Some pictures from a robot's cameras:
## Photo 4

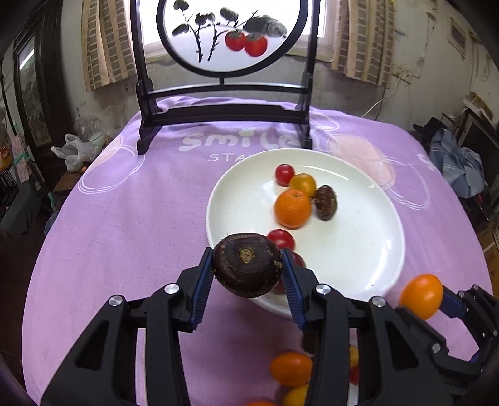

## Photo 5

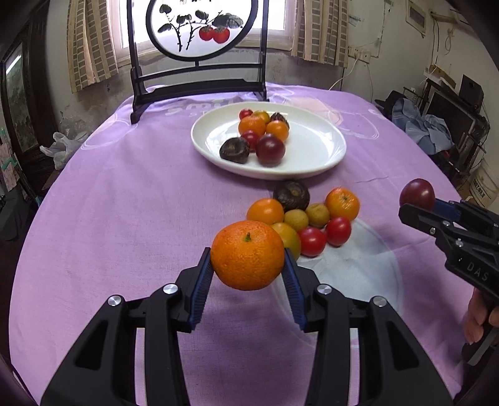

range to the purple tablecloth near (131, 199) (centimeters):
22.0
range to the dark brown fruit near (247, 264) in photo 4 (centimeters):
10.1
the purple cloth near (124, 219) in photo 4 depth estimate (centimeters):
23.2
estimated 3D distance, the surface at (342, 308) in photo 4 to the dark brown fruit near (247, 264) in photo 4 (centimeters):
5.5
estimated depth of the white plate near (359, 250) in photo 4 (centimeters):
20.7
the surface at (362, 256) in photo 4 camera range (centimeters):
20.1
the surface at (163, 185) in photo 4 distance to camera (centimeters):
27.4
